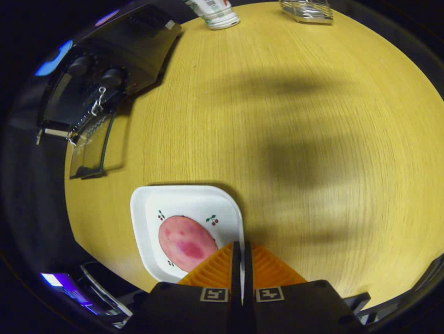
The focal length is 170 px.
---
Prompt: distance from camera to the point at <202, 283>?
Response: 7.5 cm

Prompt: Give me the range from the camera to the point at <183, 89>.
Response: 19.0 cm

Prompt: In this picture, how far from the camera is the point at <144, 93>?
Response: 22.8 cm

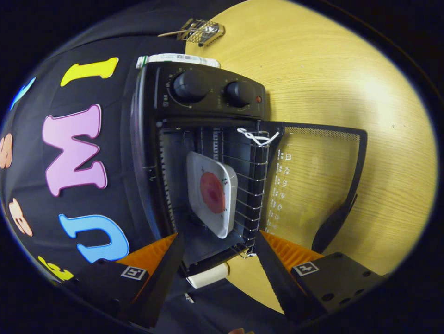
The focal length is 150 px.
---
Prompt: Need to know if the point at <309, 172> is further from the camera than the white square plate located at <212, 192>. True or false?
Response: False

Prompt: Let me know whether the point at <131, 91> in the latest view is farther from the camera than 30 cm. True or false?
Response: True

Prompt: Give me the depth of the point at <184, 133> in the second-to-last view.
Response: 18.3 cm

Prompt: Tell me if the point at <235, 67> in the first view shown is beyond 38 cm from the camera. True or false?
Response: False

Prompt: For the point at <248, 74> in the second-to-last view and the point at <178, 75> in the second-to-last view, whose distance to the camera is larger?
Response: The point at <178, 75> in the second-to-last view

